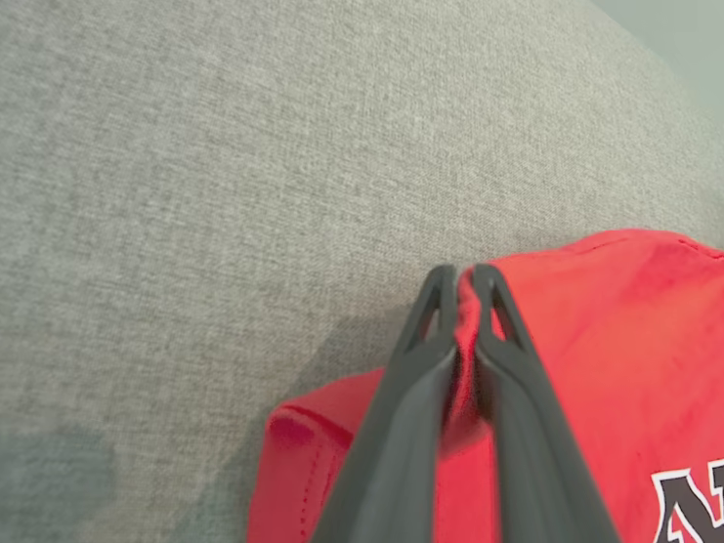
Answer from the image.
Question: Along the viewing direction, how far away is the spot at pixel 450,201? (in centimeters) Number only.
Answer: 15.7

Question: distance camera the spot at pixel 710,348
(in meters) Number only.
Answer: 0.213

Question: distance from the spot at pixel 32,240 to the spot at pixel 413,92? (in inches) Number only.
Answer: 4.5

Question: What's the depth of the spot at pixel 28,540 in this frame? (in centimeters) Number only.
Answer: 9.6

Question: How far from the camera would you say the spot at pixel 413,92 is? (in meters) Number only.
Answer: 0.163

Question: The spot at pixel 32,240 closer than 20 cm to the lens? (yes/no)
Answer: yes

